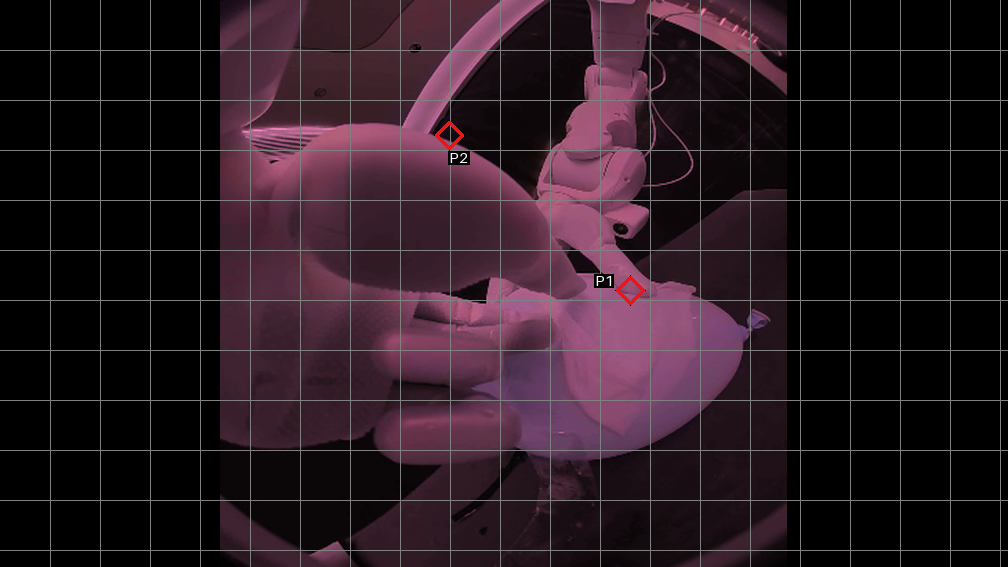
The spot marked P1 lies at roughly 13.7 cm from the camera.
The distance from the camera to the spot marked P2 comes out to 116.0 cm.
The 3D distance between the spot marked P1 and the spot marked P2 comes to 158.2 cm.
